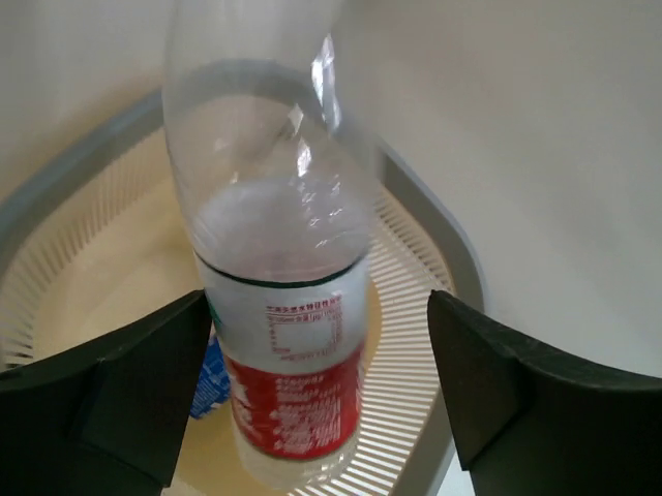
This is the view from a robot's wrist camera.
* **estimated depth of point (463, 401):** 4.4 in.
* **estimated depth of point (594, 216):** 19.0 in.
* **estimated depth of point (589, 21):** 14.3 in.
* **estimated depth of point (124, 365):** 3.5 in.
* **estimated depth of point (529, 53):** 15.9 in.
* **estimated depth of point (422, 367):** 11.5 in.
